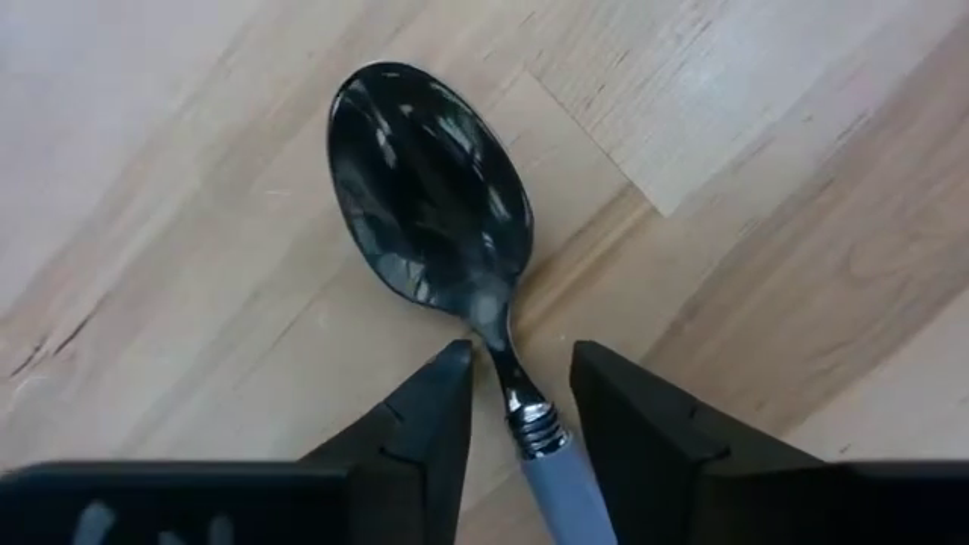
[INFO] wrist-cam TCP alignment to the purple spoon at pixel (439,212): Left 0.018 meters, up 0.037 meters
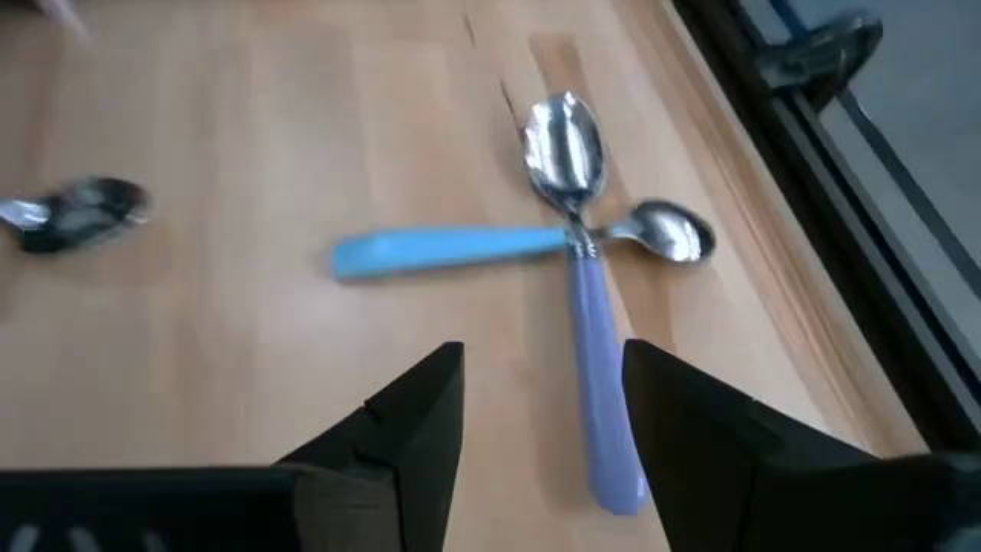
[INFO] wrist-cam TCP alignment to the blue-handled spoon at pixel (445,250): Left 0.030 meters, up 0.001 meters
